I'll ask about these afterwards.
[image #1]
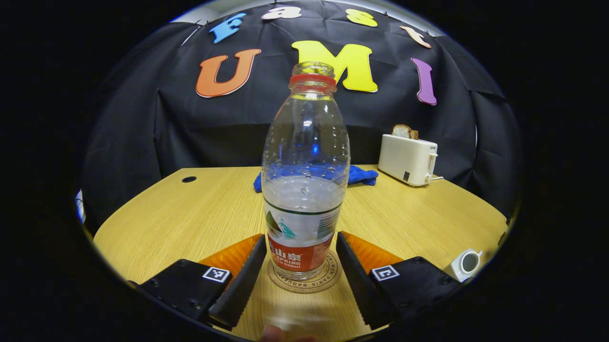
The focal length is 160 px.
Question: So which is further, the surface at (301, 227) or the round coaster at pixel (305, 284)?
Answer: round coaster at pixel (305, 284)

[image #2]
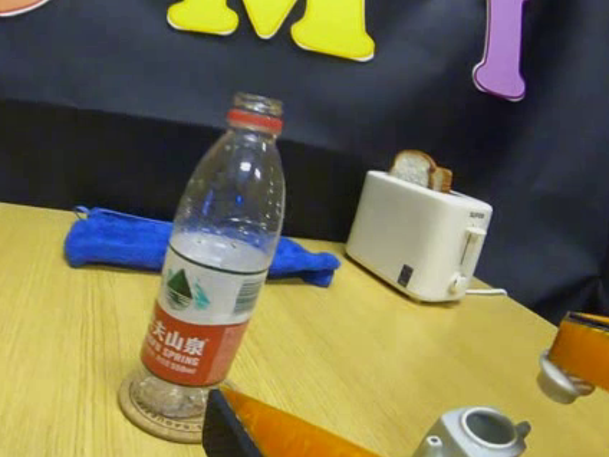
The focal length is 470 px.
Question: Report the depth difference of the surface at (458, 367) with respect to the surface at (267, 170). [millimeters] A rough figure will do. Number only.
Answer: 222

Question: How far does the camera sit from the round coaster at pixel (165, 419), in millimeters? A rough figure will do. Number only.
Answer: 250

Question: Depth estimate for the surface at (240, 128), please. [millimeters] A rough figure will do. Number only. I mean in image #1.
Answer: 486

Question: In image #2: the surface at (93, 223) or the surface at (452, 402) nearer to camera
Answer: surface at (452, 402)

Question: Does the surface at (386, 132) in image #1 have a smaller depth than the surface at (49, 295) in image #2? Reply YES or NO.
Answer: NO

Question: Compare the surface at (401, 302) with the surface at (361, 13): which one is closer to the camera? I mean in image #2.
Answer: surface at (401, 302)

